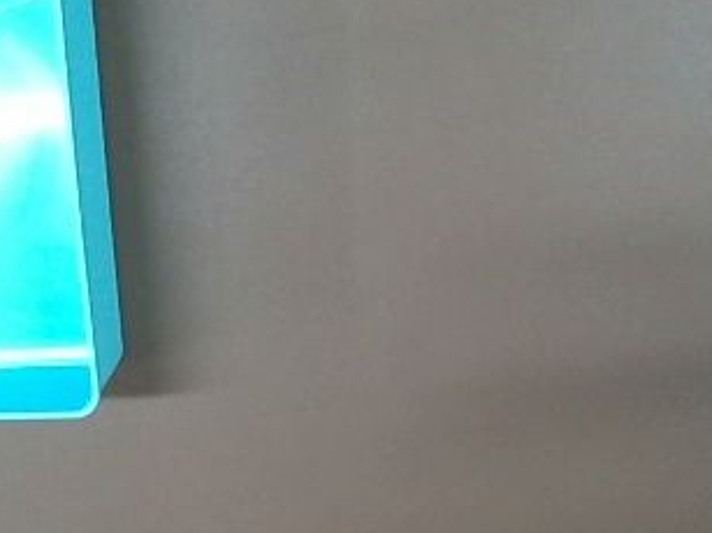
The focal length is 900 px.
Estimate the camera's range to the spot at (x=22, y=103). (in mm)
Approximately 598 mm.
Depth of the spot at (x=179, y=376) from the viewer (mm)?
616 mm or so.
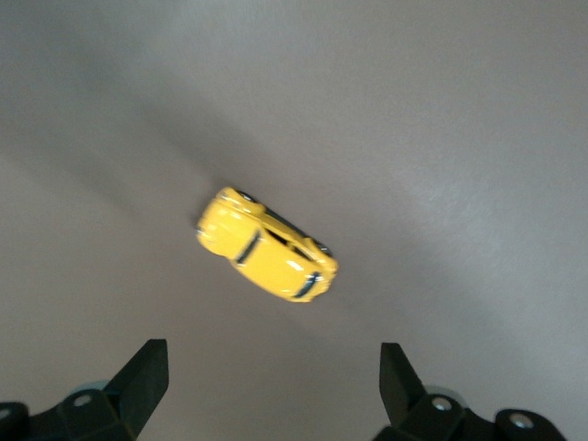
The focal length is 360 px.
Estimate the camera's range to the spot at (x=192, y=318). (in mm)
Approximately 296 mm.
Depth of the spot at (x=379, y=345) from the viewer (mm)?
305 mm or so.
